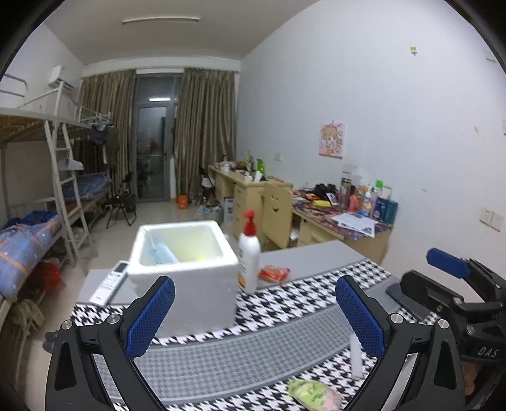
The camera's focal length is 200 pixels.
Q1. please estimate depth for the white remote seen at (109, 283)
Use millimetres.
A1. 375 mm

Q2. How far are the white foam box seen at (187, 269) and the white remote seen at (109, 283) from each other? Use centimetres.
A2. 30.5 cm

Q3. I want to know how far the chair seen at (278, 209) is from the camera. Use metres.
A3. 1.335 m

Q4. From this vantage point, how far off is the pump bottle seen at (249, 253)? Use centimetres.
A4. 41.5 cm

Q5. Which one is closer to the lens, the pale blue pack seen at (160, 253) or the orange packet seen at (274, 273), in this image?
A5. the pale blue pack

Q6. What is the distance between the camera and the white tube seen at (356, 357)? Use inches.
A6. 10.2 in

